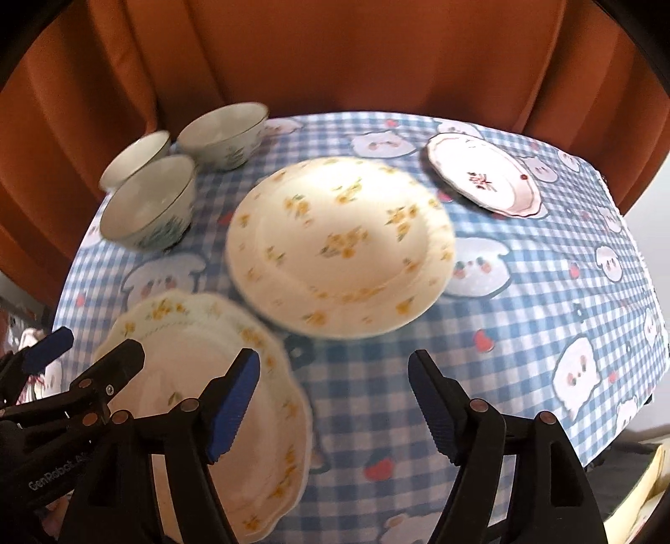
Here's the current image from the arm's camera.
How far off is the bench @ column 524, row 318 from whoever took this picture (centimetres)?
around 21.4cm

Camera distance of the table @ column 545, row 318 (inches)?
around 8.4in

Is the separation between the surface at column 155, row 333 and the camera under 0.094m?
no

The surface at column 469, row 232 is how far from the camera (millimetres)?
around 264mm

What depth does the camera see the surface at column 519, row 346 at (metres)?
around 0.201m

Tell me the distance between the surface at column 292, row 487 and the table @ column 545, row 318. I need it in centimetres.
around 28.8cm

